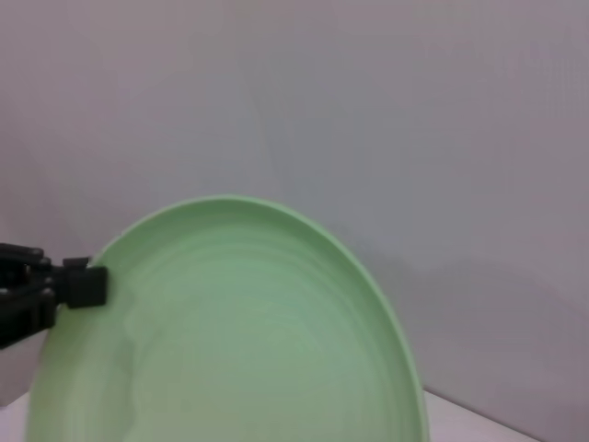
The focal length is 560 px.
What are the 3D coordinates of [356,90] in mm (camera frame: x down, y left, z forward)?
(-94, -40, 400)

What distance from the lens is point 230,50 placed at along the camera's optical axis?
18.08 inches

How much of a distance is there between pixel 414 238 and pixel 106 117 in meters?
0.40

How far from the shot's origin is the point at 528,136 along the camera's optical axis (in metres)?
0.34

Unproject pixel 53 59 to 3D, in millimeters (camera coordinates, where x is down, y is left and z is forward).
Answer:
(-189, 287, 653)

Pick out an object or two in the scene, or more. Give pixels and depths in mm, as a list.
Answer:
- plain pale wall (414, 119): 381 mm

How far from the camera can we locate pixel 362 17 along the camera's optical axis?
0.37 m

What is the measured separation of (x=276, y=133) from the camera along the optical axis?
0.47m

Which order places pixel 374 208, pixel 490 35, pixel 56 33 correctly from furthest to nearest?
1. pixel 56 33
2. pixel 374 208
3. pixel 490 35

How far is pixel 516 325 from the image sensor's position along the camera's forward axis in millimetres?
412

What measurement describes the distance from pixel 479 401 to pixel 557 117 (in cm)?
26.6

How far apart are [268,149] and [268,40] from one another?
9.8 cm

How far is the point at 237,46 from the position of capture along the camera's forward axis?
0.45 m

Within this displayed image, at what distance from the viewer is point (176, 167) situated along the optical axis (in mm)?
601

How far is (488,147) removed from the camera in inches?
14.02

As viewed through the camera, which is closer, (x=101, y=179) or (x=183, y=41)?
(x=183, y=41)

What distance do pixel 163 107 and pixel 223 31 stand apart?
5.32 inches
